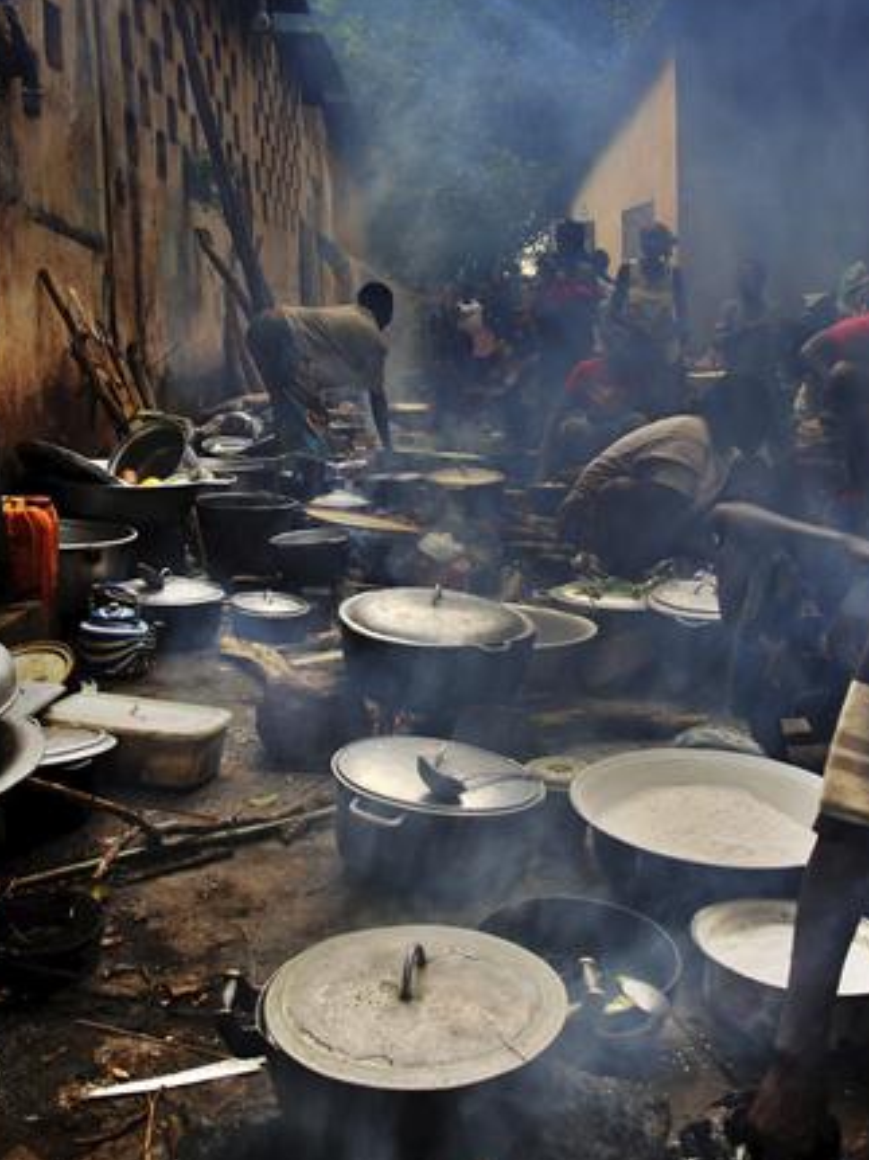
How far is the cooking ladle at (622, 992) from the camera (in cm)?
299.6
